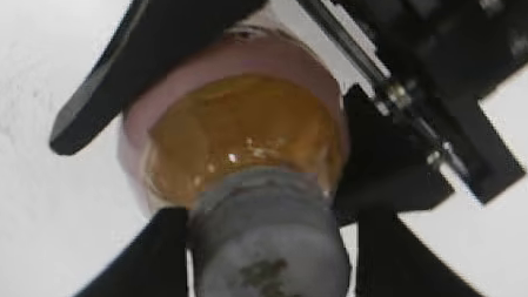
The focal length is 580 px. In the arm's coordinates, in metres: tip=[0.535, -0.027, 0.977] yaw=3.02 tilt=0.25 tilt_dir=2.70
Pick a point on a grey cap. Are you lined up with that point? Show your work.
Grey cap: pixel (271, 277)
Spot straight below the gripper: (276, 252)
Error right in the image ~ -0.007 m
Error up in the image ~ 0.012 m, after correcting for the viewing angle (in raw pixels, the point is below the landing spot)
Image right, in the arm's axes = (cos(yaw), sin(yaw)) = (cos(3.02), sin(3.02)) = (-0.993, 0.121)
Image up, in the arm's axes = (-sin(yaw), cos(yaw)) = (-0.121, -0.993)
Move = error right * image right + error up * image up = -0.007 * (-0.993, 0.121) + 0.012 * (-0.121, -0.993) = (0.005, -0.013) m
Goal = tip + move = (0.535, -0.027) + (0.005, -0.013) = (0.540, -0.040) m
Distance to move = sqrt(0.005**2 + (-0.013)**2) = 0.014 m
Lined up (within 0.02 m)? 0.014 < 0.02, so yes
